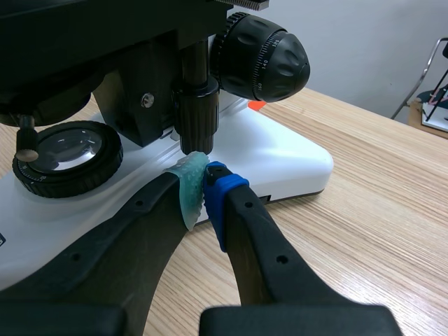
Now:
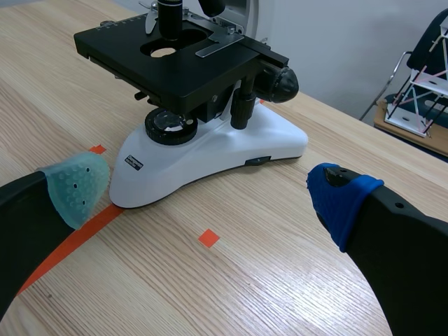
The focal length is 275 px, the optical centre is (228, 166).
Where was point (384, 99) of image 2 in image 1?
[417, 98]
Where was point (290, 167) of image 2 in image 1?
[305, 210]
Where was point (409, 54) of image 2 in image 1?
[445, 42]
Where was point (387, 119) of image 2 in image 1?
[425, 121]
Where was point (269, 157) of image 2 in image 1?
[268, 198]
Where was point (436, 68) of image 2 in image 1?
out of view
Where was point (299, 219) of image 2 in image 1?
hidden
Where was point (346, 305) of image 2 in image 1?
out of view
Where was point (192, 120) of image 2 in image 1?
[111, 145]
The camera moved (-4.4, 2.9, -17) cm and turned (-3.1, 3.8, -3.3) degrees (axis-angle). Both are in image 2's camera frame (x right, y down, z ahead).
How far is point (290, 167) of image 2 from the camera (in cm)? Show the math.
Match in image 1: (305, 210)
Lens distortion: small
With the camera's turn undone = (305, 210) rotated by (3.1, -3.8, 3.3) degrees = (283, 198)
Parallax in y = 198 - 167 = 31 px
Pixels from centre = 198 - 166 = 32 px
Depth = (focal length * move down - pixels from centre * move ahead) / parallax = (275 * 2.9 - 32 * (-17)) / 31 = (797.5 - (-544)) / 31 = 1341.5 / 31 = 43.3 cm
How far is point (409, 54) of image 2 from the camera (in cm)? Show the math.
Match in image 1: (445, 42)
Lens distortion: small
With the camera's turn undone = (445, 42) rotated by (3.1, -3.8, 3.3) degrees = (428, 42)
Parallax in x = 428 - 409 = 19 px
Pixels from centre = 428 - 228 = 200 px
Depth = (focal length * move right - pixels from centre * move ahead) / parallax = (275 * (-4.4) - 200 * (-17)) / 19 = (-1210 - (-3400)) / 19 = 2190 / 19 = 115.3 cm
